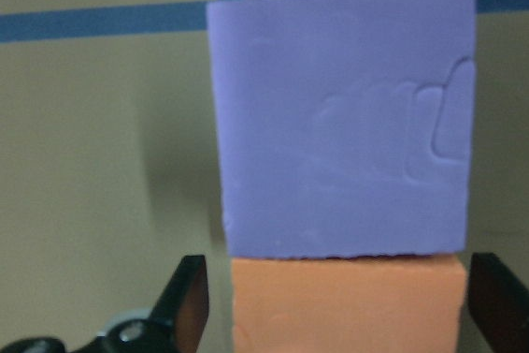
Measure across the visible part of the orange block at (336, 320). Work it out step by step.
Physical span ~ 6.5 cm
Edge pixels: (235, 320), (458, 320)
Span in the image = 458 - 235 = 223 px
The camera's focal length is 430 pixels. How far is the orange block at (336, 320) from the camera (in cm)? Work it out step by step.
Depth = focal length * physical span / span in the image = 430 * 6.5 / 223 = 12.5 cm
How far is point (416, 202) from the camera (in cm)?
12.1
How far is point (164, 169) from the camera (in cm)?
17.6
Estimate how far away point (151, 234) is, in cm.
18.0
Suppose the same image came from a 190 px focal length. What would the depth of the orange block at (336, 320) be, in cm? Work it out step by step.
Depth = focal length * physical span / span in the image = 190 * 6.5 / 223 = 5.5 cm
